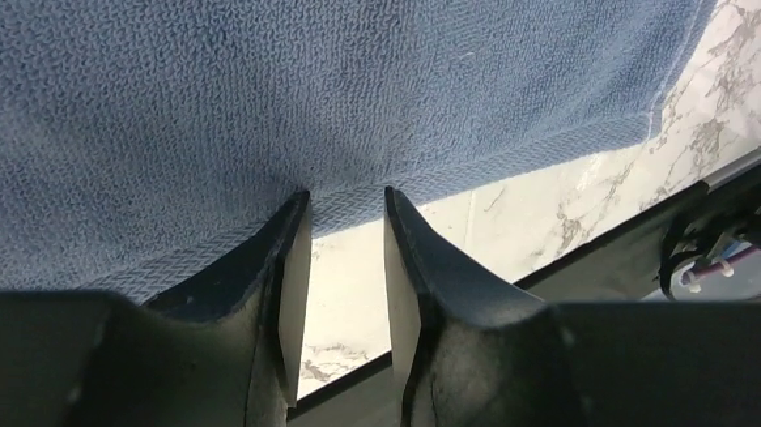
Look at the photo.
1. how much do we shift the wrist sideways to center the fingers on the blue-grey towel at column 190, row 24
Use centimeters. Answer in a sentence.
Taken left-right from the claw, the blue-grey towel at column 190, row 24 is located 3.1cm left.
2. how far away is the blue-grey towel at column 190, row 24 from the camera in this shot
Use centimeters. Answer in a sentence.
From the viewpoint of this photo, the blue-grey towel at column 190, row 24 is 10.5cm away.
